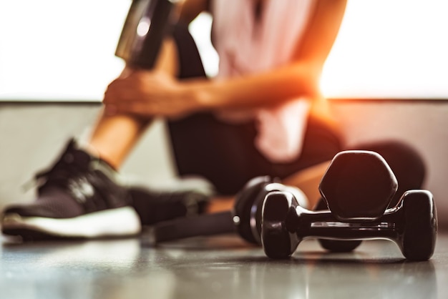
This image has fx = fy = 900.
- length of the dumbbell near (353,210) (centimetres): 19.3
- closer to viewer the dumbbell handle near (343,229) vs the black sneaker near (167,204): dumbbell handle
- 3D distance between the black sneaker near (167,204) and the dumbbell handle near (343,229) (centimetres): 67.4
